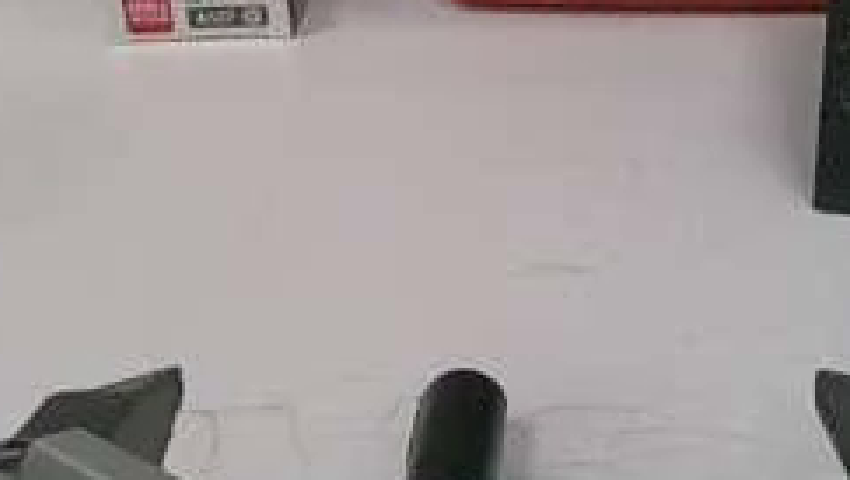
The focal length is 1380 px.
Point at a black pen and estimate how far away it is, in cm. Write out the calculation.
Location: (459, 443)
Edge pixels: (412, 437), (502, 452)
Apparent size = √((502 − 412)² + (452 − 437)²) = 91 px
Real size ≈ 1.6 cm
Distance from the camera = focal length × real size / apparent size = 1380 × 1.6 / 91 = 24.3 cm
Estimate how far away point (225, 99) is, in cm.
38.6
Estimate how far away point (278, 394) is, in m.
0.274
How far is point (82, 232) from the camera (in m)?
0.331
